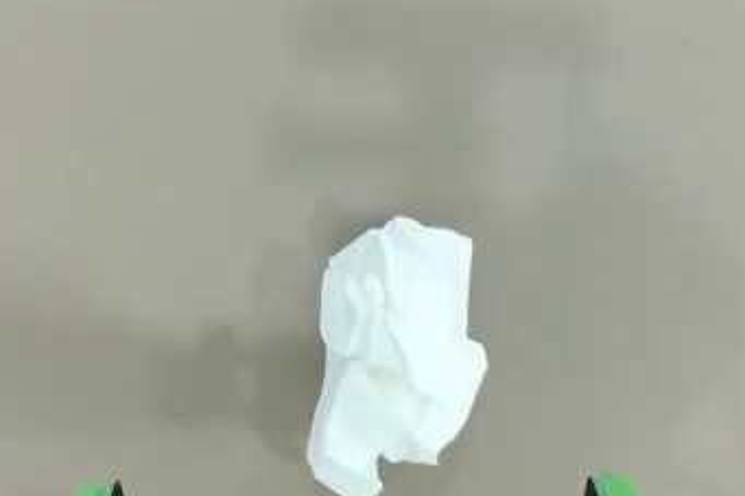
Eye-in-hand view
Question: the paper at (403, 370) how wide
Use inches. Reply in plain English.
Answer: The breadth of the paper at (403, 370) is about 1.6 in.

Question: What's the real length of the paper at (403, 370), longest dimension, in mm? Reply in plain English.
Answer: The longest side of the paper at (403, 370) is approximately 61 mm.

